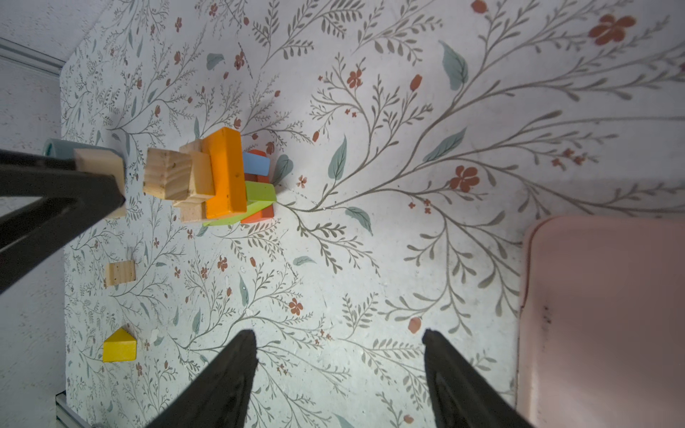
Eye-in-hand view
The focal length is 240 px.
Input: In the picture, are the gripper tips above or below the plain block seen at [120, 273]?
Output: below
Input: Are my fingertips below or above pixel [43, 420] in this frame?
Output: above
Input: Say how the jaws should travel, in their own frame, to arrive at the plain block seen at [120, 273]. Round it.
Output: 32cm left, 15cm down, 21cm forward
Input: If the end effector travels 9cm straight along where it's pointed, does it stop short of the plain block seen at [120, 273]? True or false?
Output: true
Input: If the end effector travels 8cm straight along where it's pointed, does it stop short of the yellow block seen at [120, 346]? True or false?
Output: true
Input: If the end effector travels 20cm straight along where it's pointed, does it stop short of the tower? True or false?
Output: false
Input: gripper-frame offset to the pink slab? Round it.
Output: 10cm right, 1cm up, 0cm forward
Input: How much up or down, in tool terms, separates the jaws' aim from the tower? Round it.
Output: 3cm up
